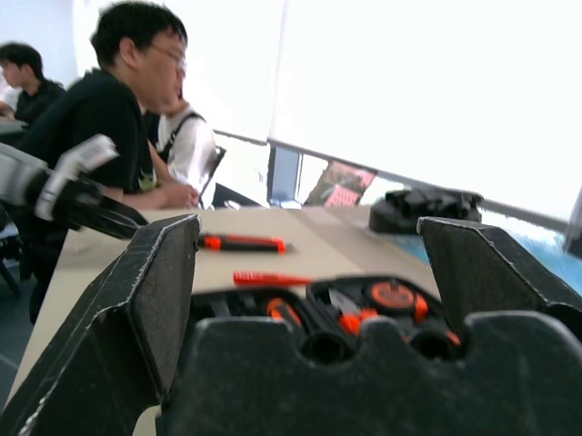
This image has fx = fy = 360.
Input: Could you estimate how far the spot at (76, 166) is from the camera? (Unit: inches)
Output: 16.8 in from the camera.
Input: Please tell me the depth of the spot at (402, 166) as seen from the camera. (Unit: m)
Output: 1.084 m, roughly.
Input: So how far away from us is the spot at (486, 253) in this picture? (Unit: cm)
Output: I'd estimate 7.2 cm.
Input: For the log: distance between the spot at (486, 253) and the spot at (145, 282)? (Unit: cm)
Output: About 6.5 cm apart.
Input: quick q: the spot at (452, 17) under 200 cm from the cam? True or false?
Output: True
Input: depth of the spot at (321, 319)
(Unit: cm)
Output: About 33.8 cm.
